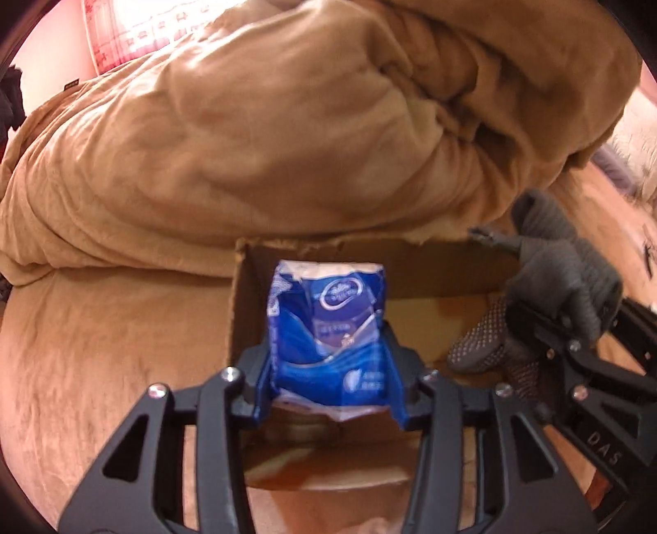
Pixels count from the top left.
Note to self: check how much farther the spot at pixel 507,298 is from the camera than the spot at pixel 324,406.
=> 0.031 m
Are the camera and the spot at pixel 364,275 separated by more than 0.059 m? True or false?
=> true
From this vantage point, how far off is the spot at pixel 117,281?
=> 0.209 m
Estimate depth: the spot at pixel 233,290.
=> 0.123 m
